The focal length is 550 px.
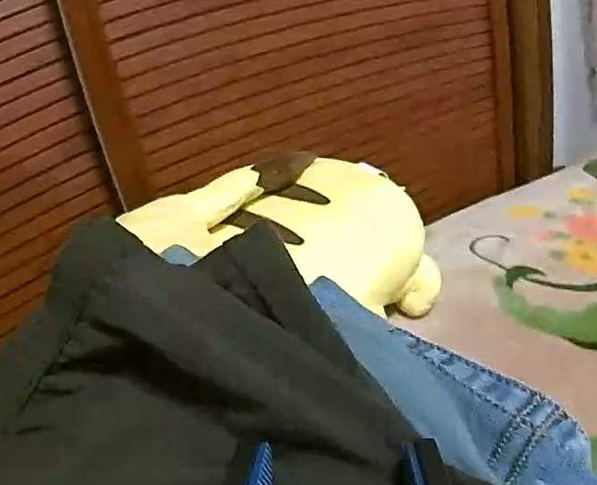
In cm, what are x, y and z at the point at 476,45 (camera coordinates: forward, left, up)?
(107.6, -35.8, 41.8)

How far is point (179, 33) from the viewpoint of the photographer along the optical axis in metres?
0.770

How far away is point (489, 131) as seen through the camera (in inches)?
46.36

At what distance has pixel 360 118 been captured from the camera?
0.988 meters

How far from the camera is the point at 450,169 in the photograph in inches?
45.17

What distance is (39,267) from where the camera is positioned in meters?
0.771

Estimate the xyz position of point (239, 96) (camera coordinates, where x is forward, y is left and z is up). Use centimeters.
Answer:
(85.4, 9.2, 22.9)

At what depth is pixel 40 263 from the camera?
0.770m

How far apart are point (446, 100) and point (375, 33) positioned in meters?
0.225

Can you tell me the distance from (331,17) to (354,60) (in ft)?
0.301

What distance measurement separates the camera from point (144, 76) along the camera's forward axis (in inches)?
30.04

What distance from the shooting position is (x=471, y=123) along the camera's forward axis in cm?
114.1

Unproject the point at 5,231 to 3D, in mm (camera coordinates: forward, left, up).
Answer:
(728, 418, 28)

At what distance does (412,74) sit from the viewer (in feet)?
3.337
